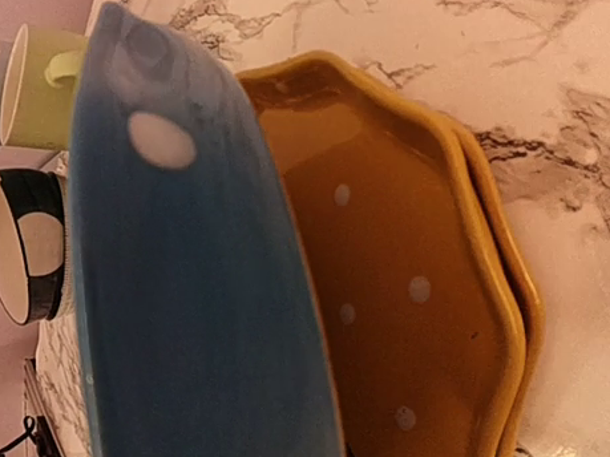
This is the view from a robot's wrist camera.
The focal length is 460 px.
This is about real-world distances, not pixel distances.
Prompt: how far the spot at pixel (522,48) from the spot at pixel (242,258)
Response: 12.1 centimetres

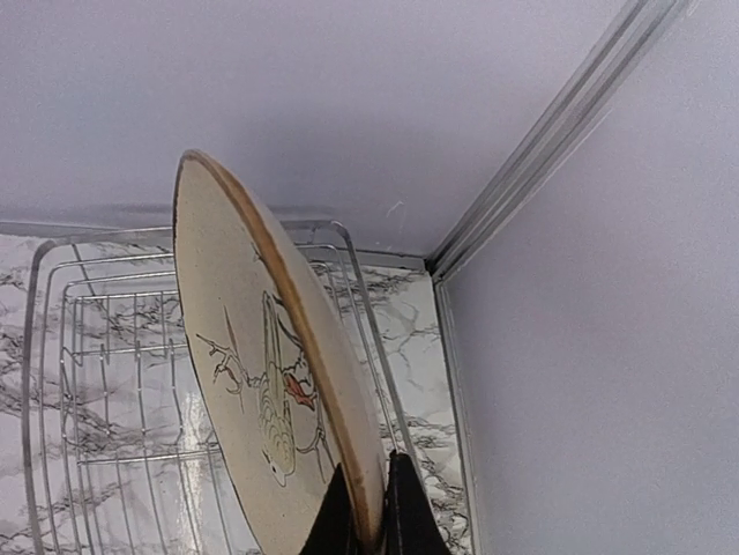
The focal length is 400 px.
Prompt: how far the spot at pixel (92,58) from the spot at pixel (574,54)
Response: 42.6 centimetres

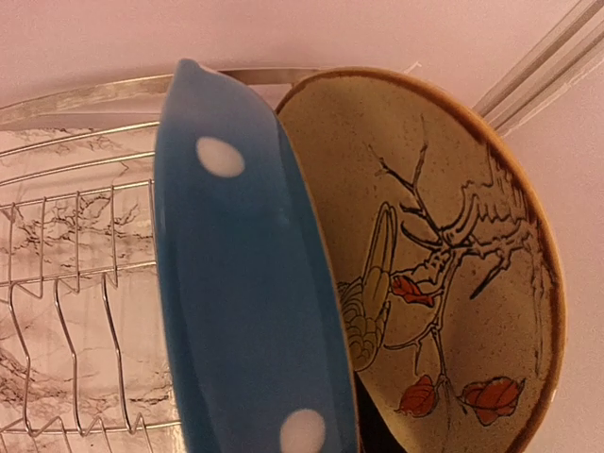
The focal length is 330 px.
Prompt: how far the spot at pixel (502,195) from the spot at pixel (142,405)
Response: 24.7 centimetres

